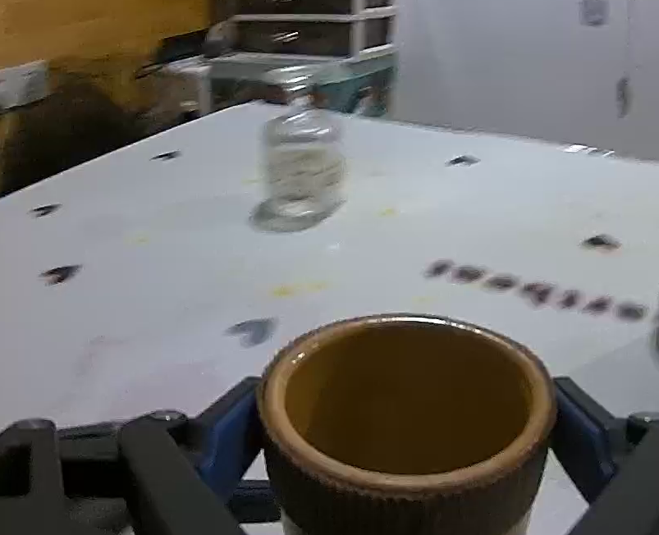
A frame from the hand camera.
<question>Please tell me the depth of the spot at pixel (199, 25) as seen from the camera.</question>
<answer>59.8 in</answer>
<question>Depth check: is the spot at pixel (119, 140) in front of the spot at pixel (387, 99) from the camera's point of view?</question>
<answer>Yes</answer>
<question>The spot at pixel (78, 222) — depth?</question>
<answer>21.5 in</answer>
